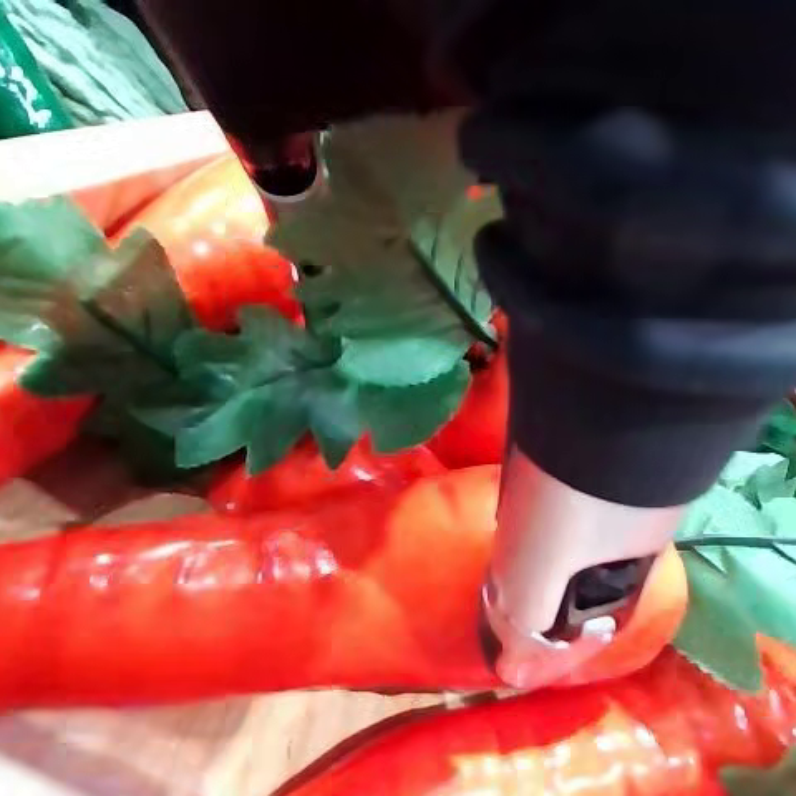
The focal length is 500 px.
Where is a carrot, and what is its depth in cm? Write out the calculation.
Pixel: (355, 589)
Opposite edges: (199, 516), (208, 697)
Apparent size = sqrt((208 - 199)^2 + (697 - 516)^2) = 181 px
Real size: about 3.3 cm
Distance from the camera = focal length * real size / apparent size = 500 * 3.3 / 181 = 9.1 cm
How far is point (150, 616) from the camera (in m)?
0.087
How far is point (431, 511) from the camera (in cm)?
9.7
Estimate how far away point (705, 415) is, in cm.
5.6
